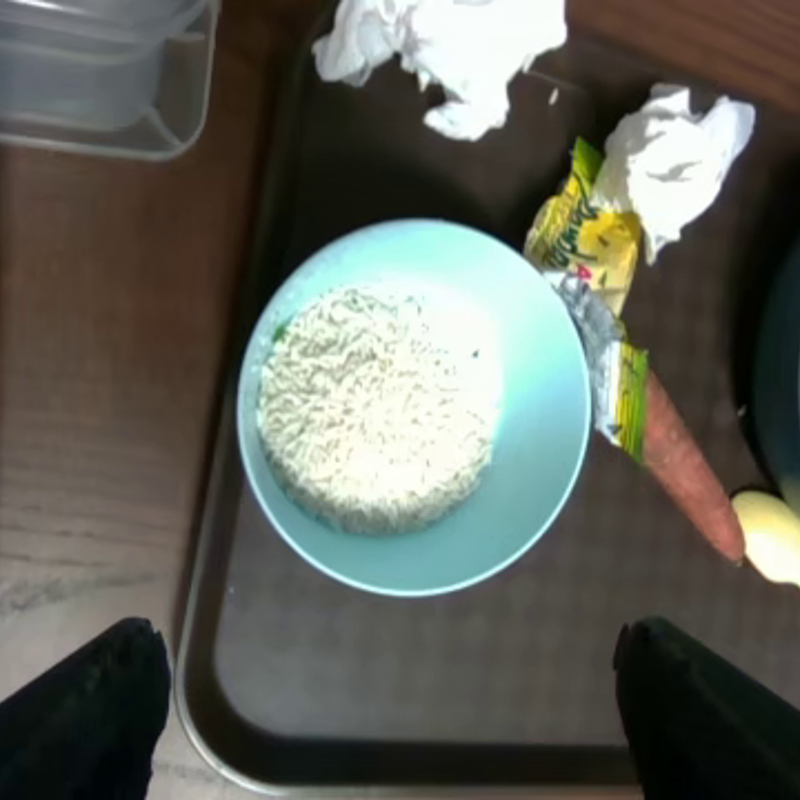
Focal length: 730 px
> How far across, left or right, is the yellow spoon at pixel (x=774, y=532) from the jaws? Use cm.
right 17.3cm
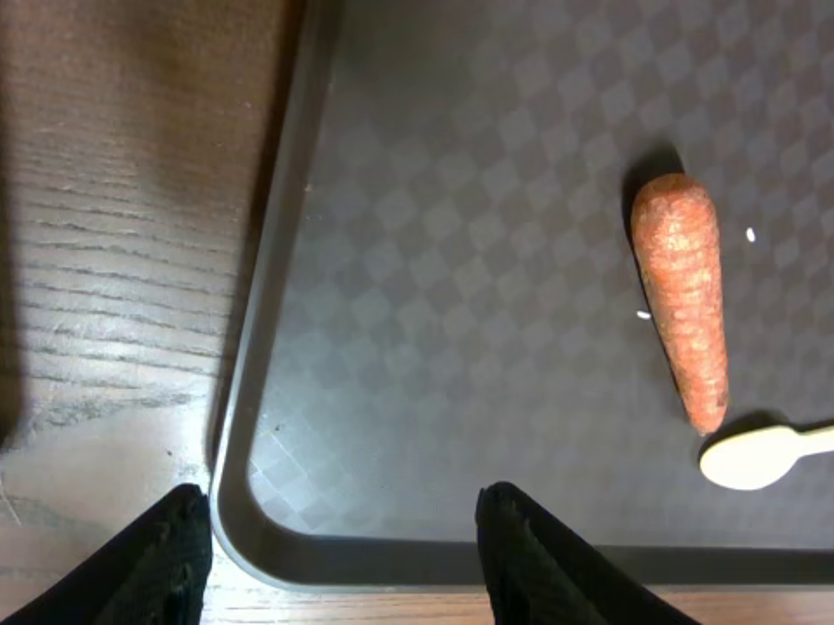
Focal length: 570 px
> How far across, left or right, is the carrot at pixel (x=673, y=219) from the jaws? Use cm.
right 11.3cm
